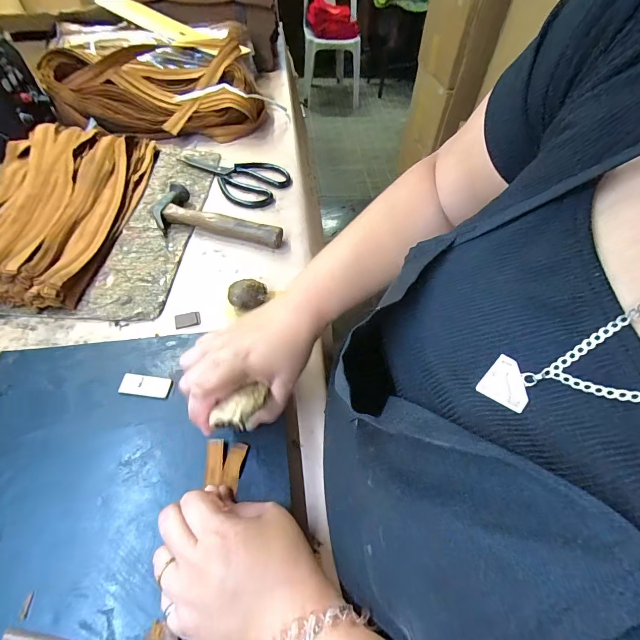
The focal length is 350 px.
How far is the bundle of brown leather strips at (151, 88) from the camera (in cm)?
67.9
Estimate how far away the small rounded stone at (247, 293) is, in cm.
44.5
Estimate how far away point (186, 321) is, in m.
0.436
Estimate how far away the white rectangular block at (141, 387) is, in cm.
36.0
